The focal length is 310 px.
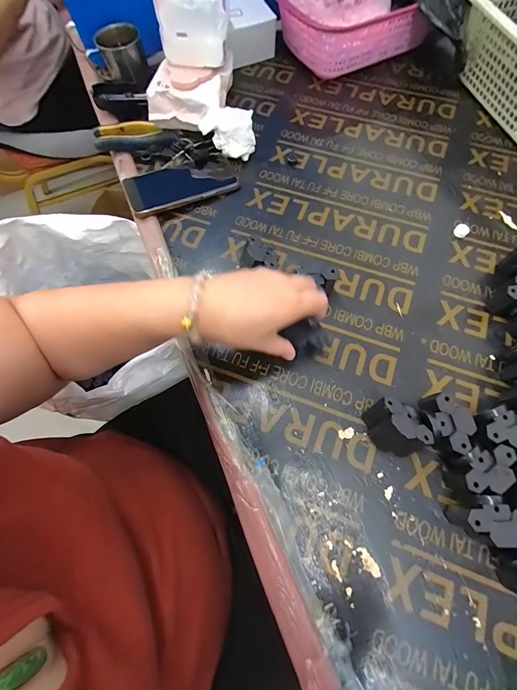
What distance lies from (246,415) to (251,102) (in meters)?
0.540

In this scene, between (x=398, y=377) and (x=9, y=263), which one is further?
(x=9, y=263)

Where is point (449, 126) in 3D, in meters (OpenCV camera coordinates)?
(0.324, -0.369, 0.500)

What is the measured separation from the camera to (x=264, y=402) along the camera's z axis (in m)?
0.356

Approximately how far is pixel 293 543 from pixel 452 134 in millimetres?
644

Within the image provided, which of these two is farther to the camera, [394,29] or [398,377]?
[394,29]

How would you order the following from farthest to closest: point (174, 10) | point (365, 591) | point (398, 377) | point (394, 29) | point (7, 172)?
point (7, 172), point (394, 29), point (174, 10), point (398, 377), point (365, 591)

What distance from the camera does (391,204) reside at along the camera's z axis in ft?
1.469

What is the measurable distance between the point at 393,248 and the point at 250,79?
430 millimetres

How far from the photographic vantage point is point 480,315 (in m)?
0.380

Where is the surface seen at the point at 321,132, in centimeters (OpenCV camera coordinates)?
(10.7, -35.9, 50.6)

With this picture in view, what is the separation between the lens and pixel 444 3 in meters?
0.476

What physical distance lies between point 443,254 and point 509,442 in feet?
0.823

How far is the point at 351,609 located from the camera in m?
0.289

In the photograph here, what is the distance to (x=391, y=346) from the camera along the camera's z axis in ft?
1.220

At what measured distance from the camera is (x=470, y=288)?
1.296ft

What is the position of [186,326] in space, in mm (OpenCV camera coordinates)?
(-60, -16, 259)

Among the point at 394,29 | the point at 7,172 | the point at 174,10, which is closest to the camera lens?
the point at 174,10

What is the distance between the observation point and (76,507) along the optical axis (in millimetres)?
229

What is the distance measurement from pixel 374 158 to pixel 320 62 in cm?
20.2

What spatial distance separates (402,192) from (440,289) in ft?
0.560

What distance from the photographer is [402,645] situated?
0.277 metres

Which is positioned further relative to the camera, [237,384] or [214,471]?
[214,471]
